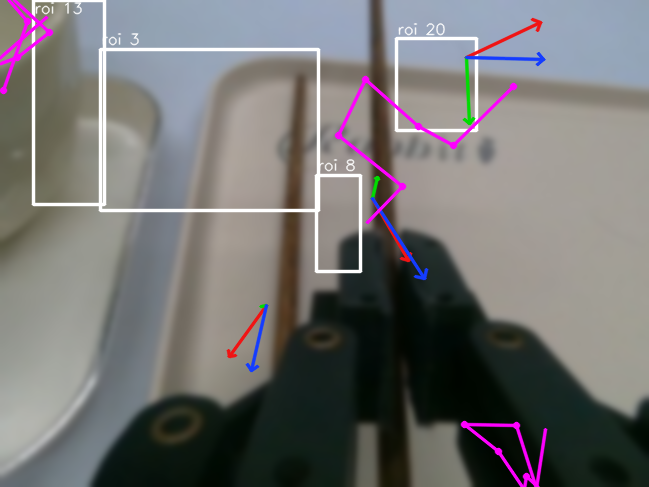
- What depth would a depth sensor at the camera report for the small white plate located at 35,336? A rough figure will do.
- 126 mm.
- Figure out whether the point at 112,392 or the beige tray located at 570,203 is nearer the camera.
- The point at 112,392.
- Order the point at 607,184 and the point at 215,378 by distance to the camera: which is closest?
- The point at 215,378.
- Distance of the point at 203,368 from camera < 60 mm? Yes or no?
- No.
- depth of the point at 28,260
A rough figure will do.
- 141 mm.
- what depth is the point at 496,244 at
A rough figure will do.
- 166 mm.
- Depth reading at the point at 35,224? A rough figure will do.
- 150 mm.
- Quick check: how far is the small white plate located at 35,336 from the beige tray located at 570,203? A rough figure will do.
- 201 mm.
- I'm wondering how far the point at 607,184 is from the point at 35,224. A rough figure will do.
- 233 mm.
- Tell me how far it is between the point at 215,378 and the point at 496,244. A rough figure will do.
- 111 mm.
